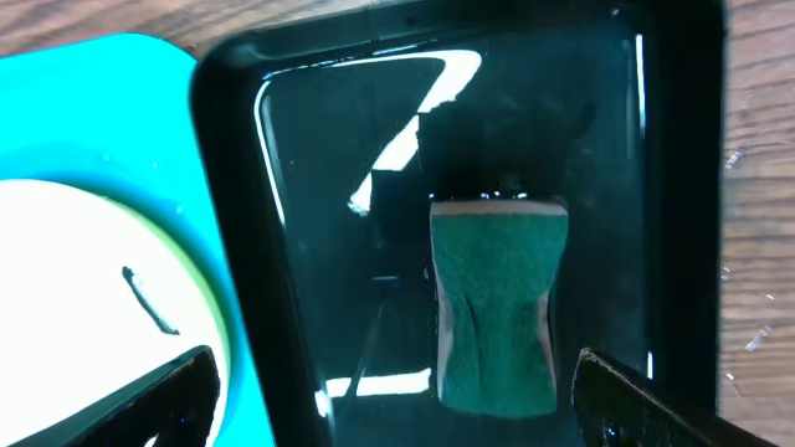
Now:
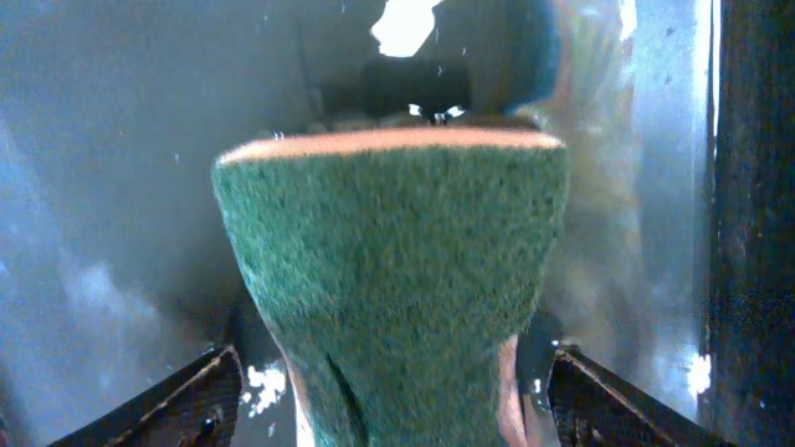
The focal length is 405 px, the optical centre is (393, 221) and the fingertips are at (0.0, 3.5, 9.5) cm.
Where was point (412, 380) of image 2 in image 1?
[502, 305]
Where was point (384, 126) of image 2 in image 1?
[491, 196]
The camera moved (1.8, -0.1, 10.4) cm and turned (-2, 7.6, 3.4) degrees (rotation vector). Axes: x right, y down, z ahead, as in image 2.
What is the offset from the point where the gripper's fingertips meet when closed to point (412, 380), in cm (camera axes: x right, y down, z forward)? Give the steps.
Same point in image 1: (502, 305)
Lens distortion: small
Without the rotation = (502, 305) rotated by (2, -7.6, -3.4) degrees = (450, 283)
Disparity in y = 283 - 380 = -97 px
Pixels from centre = 283 - 221 = 62 px
Depth = (focal length * move down - pixels from centre * move ahead) / disparity = (405 * (-0.1) - 62 * 10.4) / (-97) = (-40.5 - 644.8) / (-97) = -685.3 / (-97) = 7.1 cm
Right of the camera = (x - centre x) * depth / focal length = (412 - 393) * 7.1 / 405 = 0.3 cm
Down from the camera = (y - centre y) * depth / focal length = (380 - 221) * 7.1 / 405 = 2.8 cm
Offset = (right, down, depth) - fingertips = (0.3, 2.8, 7.1) - (0.0, 3.5, 9.5) = (0.3, -0.7, -2.4) cm
Between the fingers? maybe
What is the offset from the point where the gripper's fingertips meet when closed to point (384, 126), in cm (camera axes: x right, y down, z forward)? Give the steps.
Same point in image 1: (491, 196)
Lens distortion: small
Without the rotation = (491, 196) rotated by (2, -7.6, -3.4) degrees = (434, 178)
Disparity in y = 178 - 126 = 52 px
Pixels from centre = 178 - 221 = -43 px
Depth = (focal length * move down - pixels from centre * move ahead) / disparity = (405 * (-0.1) - (-43) * 10.4) / 52 = (-40.5 - (-447.2)) / 52 = 406.7 / 52 = 7.8 cm
Right of the camera = (x - centre x) * depth / focal length = (384 - 393) * 7.8 / 405 = -0.2 cm
Down from the camera = (y - centre y) * depth / focal length = (126 - 221) * 7.8 / 405 = -1.8 cm
Offset = (right, down, depth) - fingertips = (-0.2, -1.8, 7.8) - (0.0, 3.5, 9.5) = (-0.2, -5.3, -1.7) cm
Between the fingers? no
